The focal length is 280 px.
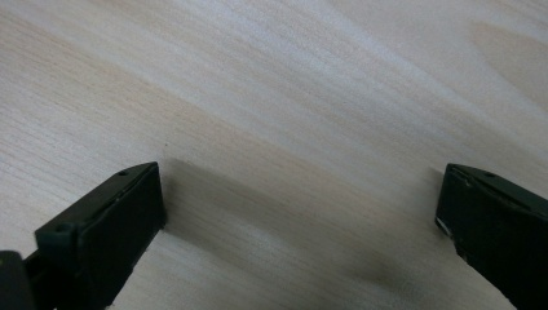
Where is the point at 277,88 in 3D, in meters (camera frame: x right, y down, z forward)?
(0.001, -0.024, 0.101)

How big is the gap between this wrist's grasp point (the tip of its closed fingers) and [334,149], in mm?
19

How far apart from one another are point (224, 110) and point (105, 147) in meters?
0.05

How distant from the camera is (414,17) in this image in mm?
101

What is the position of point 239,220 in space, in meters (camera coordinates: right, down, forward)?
(-0.012, 0.024, 0.103)

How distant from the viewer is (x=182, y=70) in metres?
0.10

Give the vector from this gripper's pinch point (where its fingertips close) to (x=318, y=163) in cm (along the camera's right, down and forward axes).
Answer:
(0.7, -0.3, -1.0)

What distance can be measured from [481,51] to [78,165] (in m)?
0.15

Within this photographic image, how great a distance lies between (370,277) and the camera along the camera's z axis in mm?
104

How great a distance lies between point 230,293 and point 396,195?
0.07 m

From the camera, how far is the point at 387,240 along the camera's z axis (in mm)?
103

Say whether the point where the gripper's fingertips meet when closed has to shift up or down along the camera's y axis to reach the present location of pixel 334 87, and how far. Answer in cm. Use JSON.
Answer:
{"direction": "up", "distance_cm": 3.1}

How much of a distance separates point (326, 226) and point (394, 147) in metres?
0.04

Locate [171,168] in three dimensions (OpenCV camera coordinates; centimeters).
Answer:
(-3.7, 0.5, 10.2)

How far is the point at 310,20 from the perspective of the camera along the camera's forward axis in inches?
3.95

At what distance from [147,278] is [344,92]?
99 mm

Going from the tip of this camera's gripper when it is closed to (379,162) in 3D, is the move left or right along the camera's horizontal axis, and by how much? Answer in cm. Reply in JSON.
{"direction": "right", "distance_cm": 3.0}

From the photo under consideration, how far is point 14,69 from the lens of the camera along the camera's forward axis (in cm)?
10.1

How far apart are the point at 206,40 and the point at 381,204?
87 millimetres

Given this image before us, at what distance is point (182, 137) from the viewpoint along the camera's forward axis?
0.334 ft

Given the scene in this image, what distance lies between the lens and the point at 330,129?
101mm

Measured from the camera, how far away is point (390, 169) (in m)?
0.10
